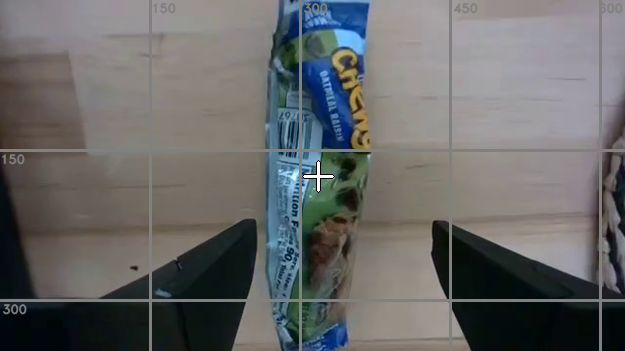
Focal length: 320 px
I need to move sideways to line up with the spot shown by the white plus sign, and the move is 0.009 metres to the left.
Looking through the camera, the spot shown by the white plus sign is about 0.105 metres away.
